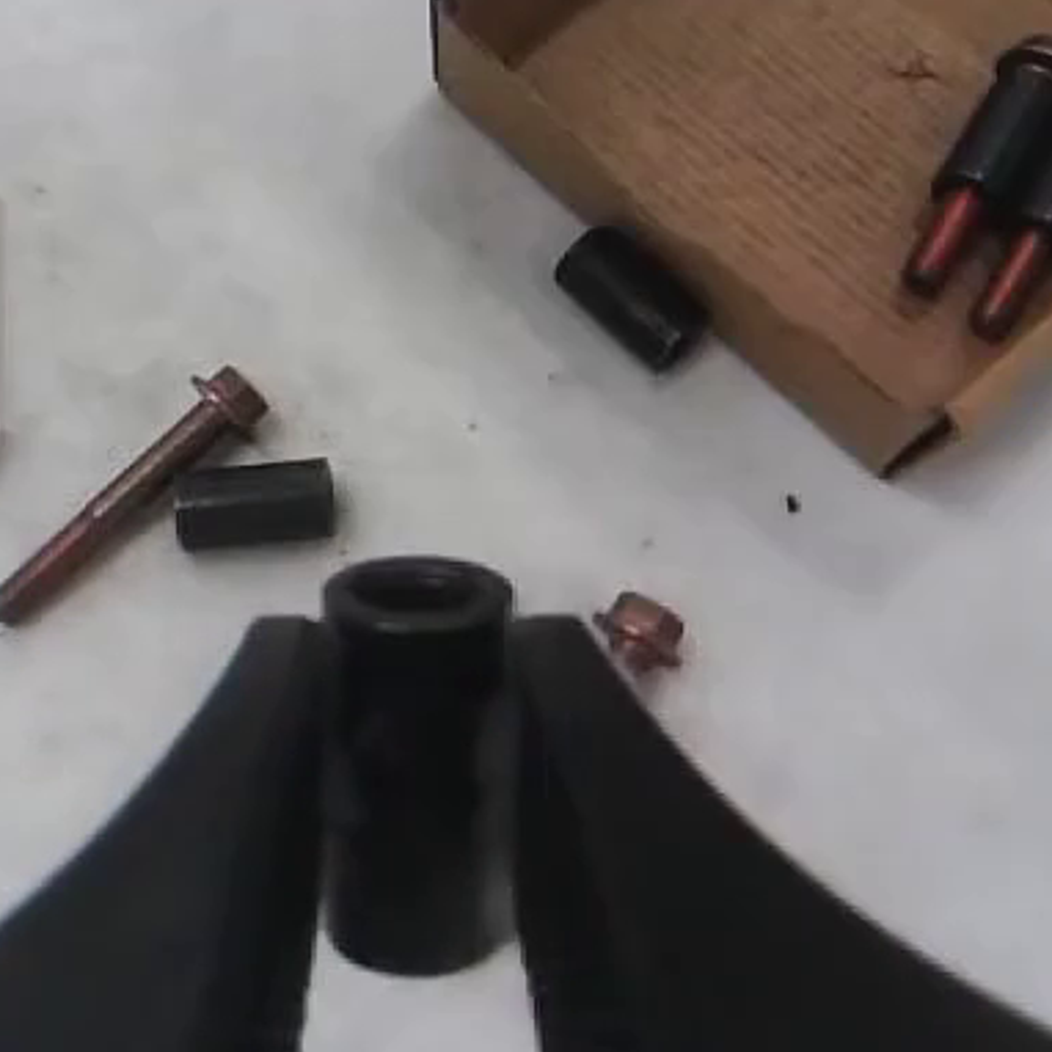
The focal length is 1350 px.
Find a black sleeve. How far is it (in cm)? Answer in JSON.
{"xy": [417, 800], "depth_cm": 10.7}
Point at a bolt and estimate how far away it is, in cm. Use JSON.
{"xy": [119, 494], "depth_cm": 30.0}
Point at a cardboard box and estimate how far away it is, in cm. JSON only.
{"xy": [747, 48], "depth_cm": 34.8}
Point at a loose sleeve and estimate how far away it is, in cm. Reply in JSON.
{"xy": [254, 505], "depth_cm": 28.9}
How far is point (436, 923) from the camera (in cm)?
11.0
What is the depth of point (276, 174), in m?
0.339
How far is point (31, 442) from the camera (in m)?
0.312
